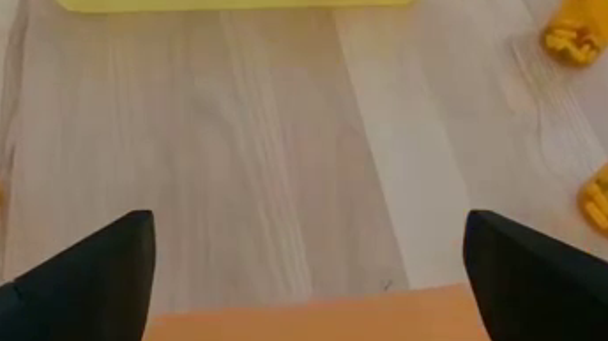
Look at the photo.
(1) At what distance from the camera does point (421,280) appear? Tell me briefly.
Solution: The z-distance from the camera to point (421,280) is 28.5 cm.
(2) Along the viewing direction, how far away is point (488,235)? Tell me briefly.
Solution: Measured from the camera, point (488,235) is 10.0 cm away.
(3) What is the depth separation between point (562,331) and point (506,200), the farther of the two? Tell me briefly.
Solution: How much farther point (506,200) is than point (562,331) from the camera: 23.5 cm.
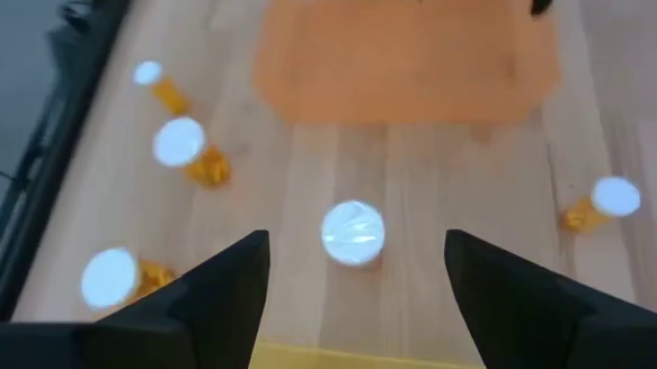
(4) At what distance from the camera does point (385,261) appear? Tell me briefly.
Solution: The z-distance from the camera to point (385,261) is 30.8 cm.
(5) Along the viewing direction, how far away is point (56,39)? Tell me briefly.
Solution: Measured from the camera, point (56,39) is 86.0 cm away.
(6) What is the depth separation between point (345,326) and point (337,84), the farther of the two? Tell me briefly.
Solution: How much farther point (337,84) is than point (345,326) from the camera: 8.5 cm.
